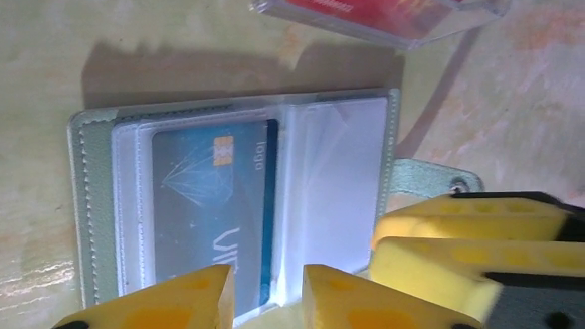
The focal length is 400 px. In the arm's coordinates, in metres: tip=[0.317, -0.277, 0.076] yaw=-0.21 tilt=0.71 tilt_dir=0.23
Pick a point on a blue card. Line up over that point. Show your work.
Blue card: at (208, 196)
Spot straight below the gripper: (174, 192)
Offset right in the image ≈ 0.014 m
Offset up in the image ≈ -0.004 m
Image right, in the arm's axes = (cos(yaw), sin(yaw)) = (cos(-0.21), sin(-0.21)) = (0.978, -0.208)
Image up, in the arm's axes = (-sin(yaw), cos(yaw)) = (0.208, 0.978)
Move = offset right × image right + offset up × image up = 0.014 × (0.978, -0.208) + (-0.004) × (0.208, 0.978) = (0.013, -0.007) m
Goal = tip + move = (0.317, -0.277) + (0.013, -0.007) = (0.330, -0.284) m
Length of the move = √(0.013² + (-0.007)²) = 0.015 m
Lined up before moving (within 0.02 m)? 0.015 < 0.02, so yes
